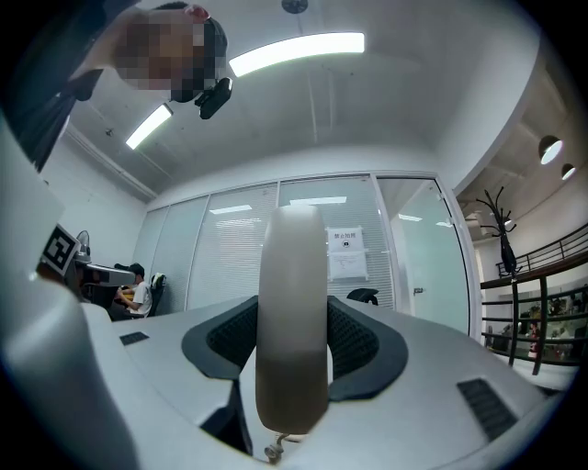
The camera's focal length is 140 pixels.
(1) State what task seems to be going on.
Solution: A gripper seems to be holding or moving a long off-white object.
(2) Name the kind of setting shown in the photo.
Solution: It looks like an indoor office with glass partitions and bright ceiling lights.
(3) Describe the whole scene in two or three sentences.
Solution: A gripper with dark jaws holds a long, smooth, off-white object upright in the middle of a fisheye view. Behind it are a pale surface, glass partitions with blinds, and a glass door with paper notices nearby. One person with a blurred face leans in at the upper left, and another sits further back on the left.
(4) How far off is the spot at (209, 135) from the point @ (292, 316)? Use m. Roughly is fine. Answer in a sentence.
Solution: That's roughly 3.1 m.
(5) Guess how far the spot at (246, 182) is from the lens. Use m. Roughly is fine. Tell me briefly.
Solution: About 1.7 m.
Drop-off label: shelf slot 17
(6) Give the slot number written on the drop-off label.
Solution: Slot 17
